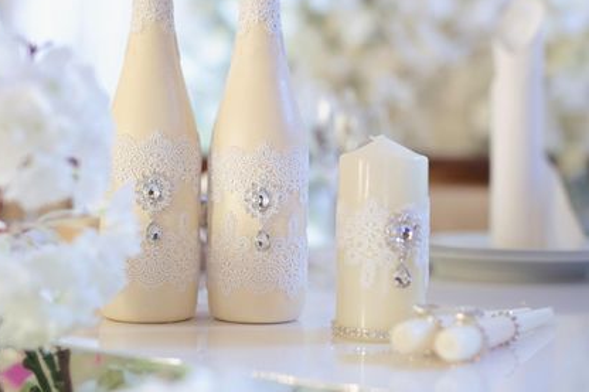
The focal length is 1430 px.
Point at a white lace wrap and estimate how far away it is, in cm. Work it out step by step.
Position in the image: (176, 235)
Edge pixels: (153, 133), (173, 286)
Apparent size = √((173 - 153)² + (286 - 133)²) = 154 px
Actual size ≈ 11.9 cm
Distance = focal length · actual size / apparent size = 1430 · 11.9 / 154 = 110.5 cm
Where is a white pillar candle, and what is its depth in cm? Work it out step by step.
Position in the image: (381, 238)
Edge pixels: (373, 338), (388, 139)
Apparent size = √((388 - 373)² + (338 - 139)²) = 200 px
Actual size ≈ 14.9 cm
Distance = focal length · actual size / apparent size = 1430 · 14.9 / 200 = 106.5 cm
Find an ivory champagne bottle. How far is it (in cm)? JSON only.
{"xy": [157, 149], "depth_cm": 110.9}
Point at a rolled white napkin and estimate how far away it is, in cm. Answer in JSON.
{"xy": [524, 140], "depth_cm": 159.4}
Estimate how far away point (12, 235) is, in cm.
79.9
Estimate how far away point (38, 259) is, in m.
0.768
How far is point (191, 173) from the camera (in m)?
1.121
